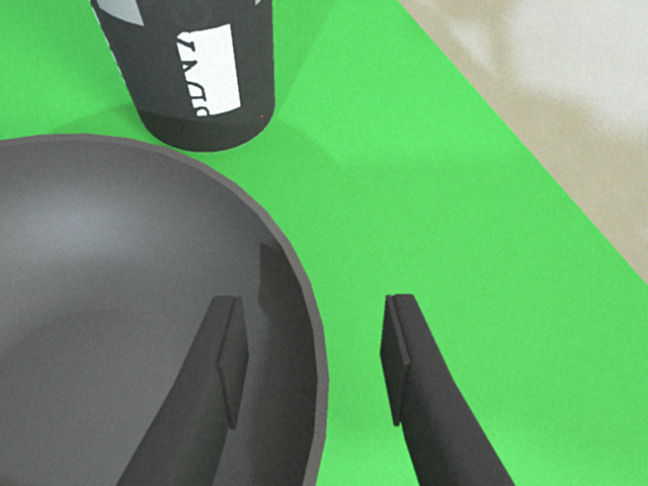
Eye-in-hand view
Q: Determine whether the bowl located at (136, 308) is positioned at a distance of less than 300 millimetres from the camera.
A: Yes
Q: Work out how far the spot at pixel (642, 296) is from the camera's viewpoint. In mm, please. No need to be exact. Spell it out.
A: One hundred seventy-three millimetres
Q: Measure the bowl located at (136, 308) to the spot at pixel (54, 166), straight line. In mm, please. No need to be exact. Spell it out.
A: Fifty-six millimetres
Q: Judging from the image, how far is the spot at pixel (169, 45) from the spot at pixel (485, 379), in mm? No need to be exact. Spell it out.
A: One hundred sixty-four millimetres
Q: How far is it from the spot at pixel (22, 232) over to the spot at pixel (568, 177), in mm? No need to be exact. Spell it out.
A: Five hundred seventy-three millimetres
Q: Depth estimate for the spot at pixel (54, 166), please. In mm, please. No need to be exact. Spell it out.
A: One hundred thirty-seven millimetres
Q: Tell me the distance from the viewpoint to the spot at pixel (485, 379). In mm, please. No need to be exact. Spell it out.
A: One hundred fifty-one millimetres
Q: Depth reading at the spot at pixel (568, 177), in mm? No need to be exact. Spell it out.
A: Five hundred seventeen millimetres
